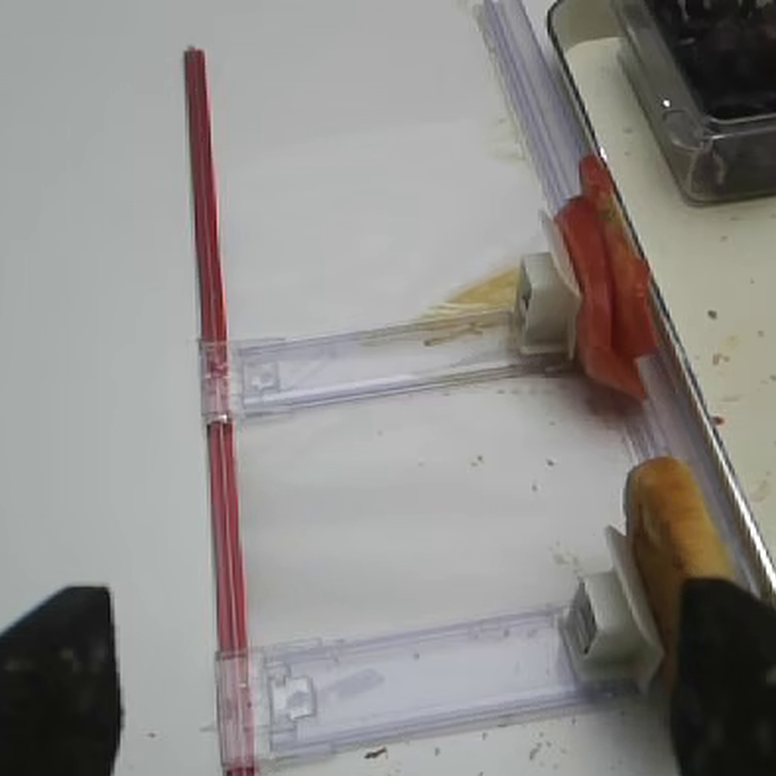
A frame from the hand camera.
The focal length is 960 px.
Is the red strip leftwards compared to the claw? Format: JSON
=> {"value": true}
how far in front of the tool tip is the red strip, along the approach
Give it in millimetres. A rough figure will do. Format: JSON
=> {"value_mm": 232}
